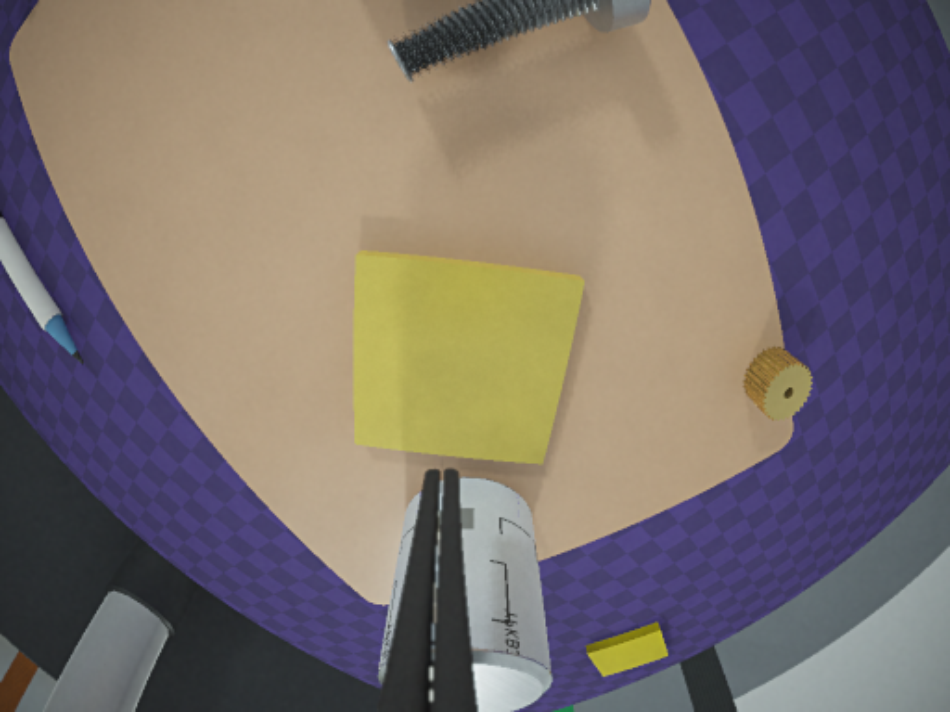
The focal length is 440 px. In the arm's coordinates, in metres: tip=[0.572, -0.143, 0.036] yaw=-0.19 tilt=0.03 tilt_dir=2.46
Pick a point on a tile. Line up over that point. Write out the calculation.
Tile: pixel (459, 355)
Going straight down, the gripper lands at: (453, 373)
Offset right in the image ≈ 0.003 m
Offset up in the image ≈ 0.009 m
Image right, in the arm's axes = (cos(yaw), sin(yaw)) = (cos(-0.19), sin(-0.19)) = (0.982, -0.189)
Image up, in the arm's axes = (-sin(yaw), cos(yaw)) = (0.189, 0.982)
Move = offset right × image right + offset up × image up = 0.003 × (0.982, -0.189) + 0.009 × (0.189, 0.982) = (0.005, 0.008) m
Goal = tip + move = (0.572, -0.143) + (0.005, 0.008) = (0.577, -0.135) m
Length of the move = √(0.005² + 0.008²) = 0.009 m
Already lined up (within 0.02 m)? 0.009 < 0.02, so yes
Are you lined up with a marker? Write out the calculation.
Marker: pixel (34, 290)
Going straight down, the gripper lands at: (453, 373)
Offset right in the image ≈ -0.263 m
Offset up in the image ≈ 0.058 m
Image right, in the arm's axes = (cos(yaw), sin(yaw)) = (cos(-0.19), sin(-0.19)) = (0.982, -0.189)
Image up, in the arm's axes = (-sin(yaw), cos(yaw)) = (0.189, 0.982)
Move = offset right × image right + offset up × image up = -0.263 × (0.982, -0.189) + 0.058 × (0.189, 0.982) = (-0.247, 0.107) m
Goal = tip + move = (0.572, -0.143) + (-0.247, 0.107) = (0.325, -0.036) m
Length of the move = √((-0.247)² + 0.107²) = 0.269 m
Lined up (within 0.02 m)? 0.269 ≥ 0.02, so no
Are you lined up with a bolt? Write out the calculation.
Bolt: pixel (501, 25)
Going straight down, the gripper lands at: (453, 373)
Offset right in the image ≈ 0.022 m
Offset up in the image ≈ 0.142 m
Image right, in the arm's axes = (cos(yaw), sin(yaw)) = (cos(-0.19), sin(-0.19)) = (0.982, -0.189)
Image up, in the arm's axes = (-sin(yaw), cos(yaw)) = (0.189, 0.982)
Move = offset right × image right + offset up × image up = 0.022 × (0.982, -0.189) + 0.142 × (0.189, 0.982) = (0.048, 0.135) m
Goal = tip + move = (0.572, -0.143) + (0.048, 0.135) = (0.620, -0.008) m
Length of the move = √(0.048² + 0.135²) = 0.143 m
Lined up (within 0.02 m)? 0.143 ≥ 0.02, so no
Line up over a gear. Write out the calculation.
Gear: pixel (778, 382)
Going straight down, the gripper lands at: (453, 373)
Offset right in the image ≈ 0.163 m
Offset up in the image ≈ -0.003 m
Image right, in the arm's axes = (cos(yaw), sin(yaw)) = (cos(-0.19), sin(-0.19)) = (0.982, -0.189)
Image up, in the arm's axes = (-sin(yaw), cos(yaw)) = (0.189, 0.982)
Move = offset right × image right + offset up × image up = 0.163 × (0.982, -0.189) + (-0.003) × (0.189, 0.982) = (0.159, -0.034) m
Goal = tip + move = (0.572, -0.143) + (0.159, -0.034) = (0.731, -0.177) m
Length of the move = √(0.159² + (-0.034)²) = 0.163 m
Already lined up (within 0.02 m)? 0.163 ≥ 0.02, so no
